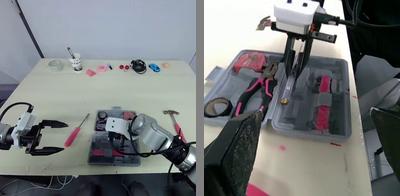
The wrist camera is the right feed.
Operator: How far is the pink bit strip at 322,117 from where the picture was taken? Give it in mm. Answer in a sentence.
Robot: From the viewpoint of this photo, the pink bit strip at 322,117 is 240 mm away.
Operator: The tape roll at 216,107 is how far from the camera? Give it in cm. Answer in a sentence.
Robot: The depth of the tape roll at 216,107 is 25.1 cm.
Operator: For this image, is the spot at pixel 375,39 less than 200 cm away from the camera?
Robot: Yep.
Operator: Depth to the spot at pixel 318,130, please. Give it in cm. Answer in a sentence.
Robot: The camera is separated from the spot at pixel 318,130 by 22.4 cm.
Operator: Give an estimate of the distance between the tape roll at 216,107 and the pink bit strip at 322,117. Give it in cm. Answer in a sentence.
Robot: The Euclidean distance from the tape roll at 216,107 to the pink bit strip at 322,117 measures 16.9 cm.
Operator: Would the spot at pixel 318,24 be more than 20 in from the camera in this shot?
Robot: Nope.
